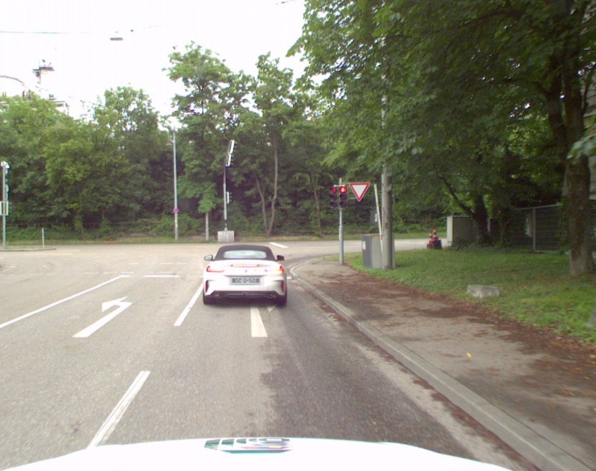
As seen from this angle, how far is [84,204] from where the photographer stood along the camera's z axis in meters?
43.1

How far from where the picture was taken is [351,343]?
7483 millimetres

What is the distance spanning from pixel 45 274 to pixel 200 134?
31.0 m

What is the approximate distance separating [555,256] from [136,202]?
3626 centimetres

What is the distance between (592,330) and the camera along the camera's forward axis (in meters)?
7.08

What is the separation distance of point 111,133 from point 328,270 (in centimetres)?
3199

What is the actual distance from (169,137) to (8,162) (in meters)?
16.3

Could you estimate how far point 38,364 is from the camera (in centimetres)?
592

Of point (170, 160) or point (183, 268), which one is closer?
point (183, 268)

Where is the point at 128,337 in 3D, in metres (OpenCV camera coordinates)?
(-2.57, 1.50, 7.62)

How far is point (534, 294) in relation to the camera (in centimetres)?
1038

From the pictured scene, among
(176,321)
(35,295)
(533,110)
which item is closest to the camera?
(176,321)

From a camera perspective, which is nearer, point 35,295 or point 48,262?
point 35,295

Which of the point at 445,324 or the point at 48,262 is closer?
the point at 445,324

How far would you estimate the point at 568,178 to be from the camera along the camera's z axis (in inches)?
480

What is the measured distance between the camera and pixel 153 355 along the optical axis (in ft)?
21.6

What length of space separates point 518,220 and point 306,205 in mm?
22669

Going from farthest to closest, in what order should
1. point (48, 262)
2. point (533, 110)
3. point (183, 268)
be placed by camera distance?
point (48, 262), point (183, 268), point (533, 110)

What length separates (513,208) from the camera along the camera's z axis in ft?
72.8

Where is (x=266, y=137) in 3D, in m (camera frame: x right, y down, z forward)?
(-3.15, -8.81, 47.66)

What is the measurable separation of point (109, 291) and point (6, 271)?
8.91 m

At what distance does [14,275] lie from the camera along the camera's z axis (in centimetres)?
1818

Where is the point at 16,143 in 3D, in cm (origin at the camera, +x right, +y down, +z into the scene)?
(-2454, -788, 4316)
